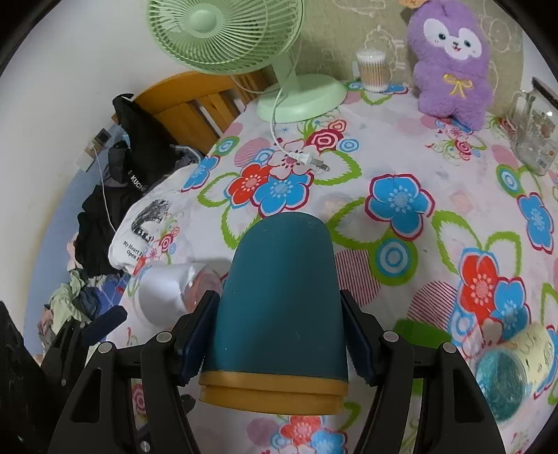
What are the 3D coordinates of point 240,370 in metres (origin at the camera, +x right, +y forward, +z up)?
(-0.013, 0.065, -0.046)

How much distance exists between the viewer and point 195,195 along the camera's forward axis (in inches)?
12.40

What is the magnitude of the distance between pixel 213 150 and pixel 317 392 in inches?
15.29

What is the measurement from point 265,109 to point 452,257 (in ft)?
1.181

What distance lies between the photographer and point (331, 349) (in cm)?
7.5

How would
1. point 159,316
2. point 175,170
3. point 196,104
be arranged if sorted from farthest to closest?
point 175,170 > point 196,104 > point 159,316

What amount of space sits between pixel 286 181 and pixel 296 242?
17.2 centimetres

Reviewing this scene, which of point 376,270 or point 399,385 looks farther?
point 376,270

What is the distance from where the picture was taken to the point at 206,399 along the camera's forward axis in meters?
0.064

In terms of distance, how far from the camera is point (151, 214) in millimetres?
483

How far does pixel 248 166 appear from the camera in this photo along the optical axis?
300mm

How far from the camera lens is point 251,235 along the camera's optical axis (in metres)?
0.115

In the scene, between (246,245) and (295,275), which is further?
(246,245)

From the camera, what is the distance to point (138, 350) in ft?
0.216

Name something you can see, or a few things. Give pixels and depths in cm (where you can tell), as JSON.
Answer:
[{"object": "glittery jar", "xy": [506, 374]}, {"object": "teal cup", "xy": [279, 297], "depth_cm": 8.4}, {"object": "green lid", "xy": [422, 335], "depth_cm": 13.7}]

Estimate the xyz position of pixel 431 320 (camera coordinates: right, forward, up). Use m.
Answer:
(0.131, 0.139, -0.069)

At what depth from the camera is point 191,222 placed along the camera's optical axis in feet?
0.952

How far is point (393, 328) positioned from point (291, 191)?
7.21 inches
